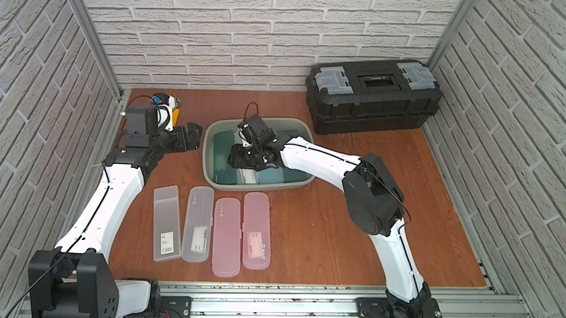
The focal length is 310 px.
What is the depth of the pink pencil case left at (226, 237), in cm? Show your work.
Actual size ≈ 22.0 cm
Edge pixels: (226, 197), (226, 277)
Apparent size = 277 - 197 = 80 px
Distance = focal length × actual size / apparent size = 310 × 22.0 / 80 = 85.2 cm
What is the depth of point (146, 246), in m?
0.861
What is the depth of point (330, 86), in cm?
101.3
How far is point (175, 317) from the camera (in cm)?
74.5
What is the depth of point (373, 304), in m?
0.770
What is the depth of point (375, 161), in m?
0.579
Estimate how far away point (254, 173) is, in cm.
98.0
